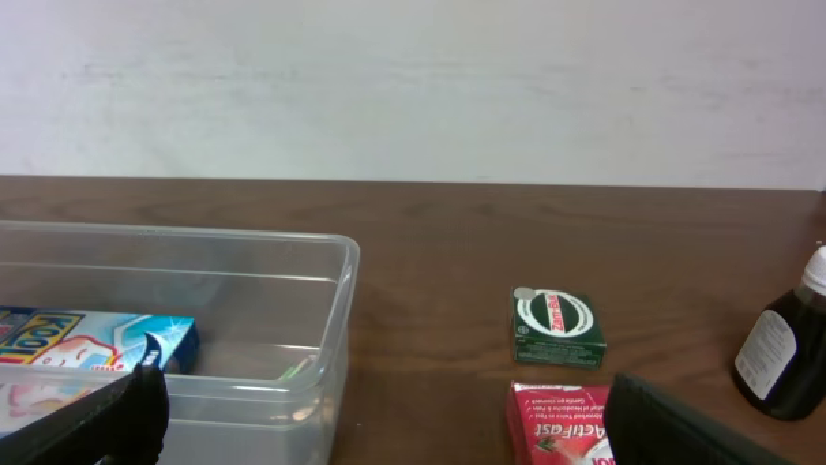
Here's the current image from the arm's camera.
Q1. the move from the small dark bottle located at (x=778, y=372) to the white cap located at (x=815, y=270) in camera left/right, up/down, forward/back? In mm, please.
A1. 4 mm right, then 65 mm up, then 19 mm back.

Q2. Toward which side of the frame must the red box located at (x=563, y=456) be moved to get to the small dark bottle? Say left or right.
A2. Right.

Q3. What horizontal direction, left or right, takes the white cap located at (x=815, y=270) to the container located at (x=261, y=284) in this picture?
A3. Left.

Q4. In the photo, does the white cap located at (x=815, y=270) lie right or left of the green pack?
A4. Right.

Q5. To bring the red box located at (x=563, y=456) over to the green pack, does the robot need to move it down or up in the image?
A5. Up.

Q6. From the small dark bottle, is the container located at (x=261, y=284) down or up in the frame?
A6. Up.

